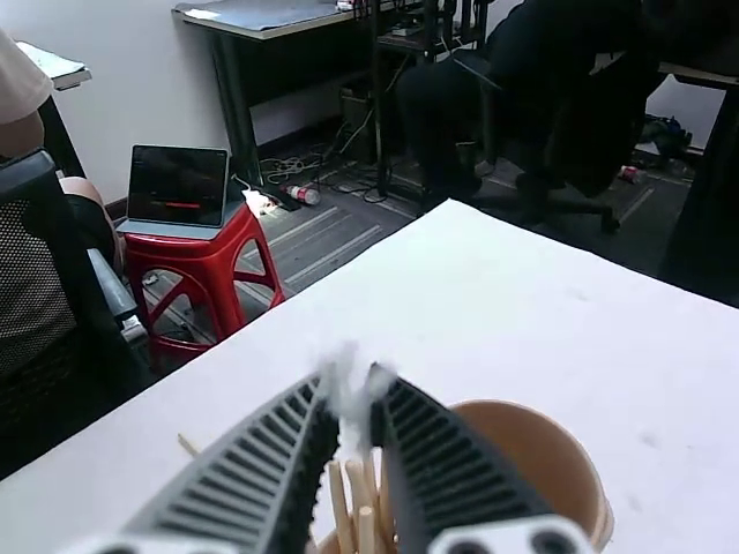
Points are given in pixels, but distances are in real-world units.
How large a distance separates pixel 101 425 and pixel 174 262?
903mm

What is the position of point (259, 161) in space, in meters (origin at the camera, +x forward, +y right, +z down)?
(2.690, -0.576, -0.606)

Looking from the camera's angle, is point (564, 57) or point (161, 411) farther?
point (564, 57)

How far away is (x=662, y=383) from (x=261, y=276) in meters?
1.358

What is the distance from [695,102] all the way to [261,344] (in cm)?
265.2

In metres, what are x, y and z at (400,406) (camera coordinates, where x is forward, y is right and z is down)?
(0.113, 0.006, 0.028)

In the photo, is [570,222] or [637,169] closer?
[570,222]

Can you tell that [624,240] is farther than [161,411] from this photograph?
Yes

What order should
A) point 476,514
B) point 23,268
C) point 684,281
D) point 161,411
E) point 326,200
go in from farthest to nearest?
point 326,200, point 684,281, point 23,268, point 161,411, point 476,514

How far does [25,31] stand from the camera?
6.049 feet

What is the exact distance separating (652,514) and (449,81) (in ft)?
5.248

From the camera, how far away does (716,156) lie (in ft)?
4.344

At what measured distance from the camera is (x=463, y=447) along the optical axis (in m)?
0.099

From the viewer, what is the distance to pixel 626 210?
7.270ft

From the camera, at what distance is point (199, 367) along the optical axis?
1.630 ft

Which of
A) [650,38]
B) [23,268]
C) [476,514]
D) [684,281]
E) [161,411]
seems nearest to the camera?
[476,514]

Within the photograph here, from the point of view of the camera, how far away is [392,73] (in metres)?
2.366

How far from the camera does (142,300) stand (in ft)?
4.800

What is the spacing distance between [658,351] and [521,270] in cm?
16.4

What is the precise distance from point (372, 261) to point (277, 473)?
1.748 ft

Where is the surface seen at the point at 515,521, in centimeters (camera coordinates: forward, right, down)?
(8.1, 2.2, 3.8)

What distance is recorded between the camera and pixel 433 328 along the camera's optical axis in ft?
1.727

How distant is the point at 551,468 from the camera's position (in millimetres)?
214
